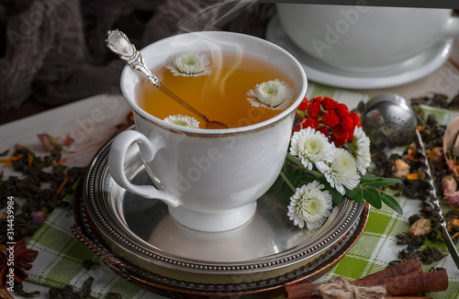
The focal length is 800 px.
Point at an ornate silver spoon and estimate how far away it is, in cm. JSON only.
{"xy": [139, 65], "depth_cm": 39.8}
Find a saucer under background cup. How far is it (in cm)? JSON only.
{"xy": [366, 77], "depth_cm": 58.4}
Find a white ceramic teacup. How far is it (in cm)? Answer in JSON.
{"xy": [207, 156], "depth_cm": 36.9}
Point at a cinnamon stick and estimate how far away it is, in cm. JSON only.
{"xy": [396, 271], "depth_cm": 40.1}
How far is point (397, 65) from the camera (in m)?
0.590
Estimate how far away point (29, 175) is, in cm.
47.8
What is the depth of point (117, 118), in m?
0.537
